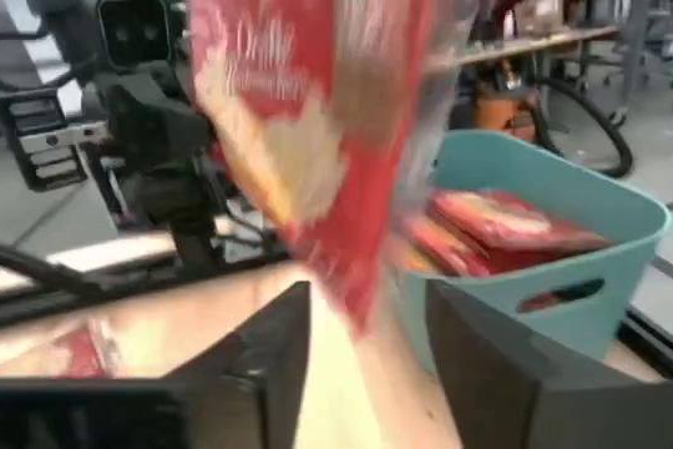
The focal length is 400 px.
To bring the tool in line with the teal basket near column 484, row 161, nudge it right.
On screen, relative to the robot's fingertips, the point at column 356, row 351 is lower.
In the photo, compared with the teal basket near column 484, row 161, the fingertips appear lower.
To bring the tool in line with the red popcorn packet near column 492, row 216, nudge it right.
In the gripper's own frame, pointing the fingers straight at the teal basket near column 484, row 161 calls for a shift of 0.165 m right and 0.035 m down.
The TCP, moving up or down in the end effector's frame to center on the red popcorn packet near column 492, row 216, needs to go 0.054 m down.
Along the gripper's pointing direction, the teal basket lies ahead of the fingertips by 0.353 m.
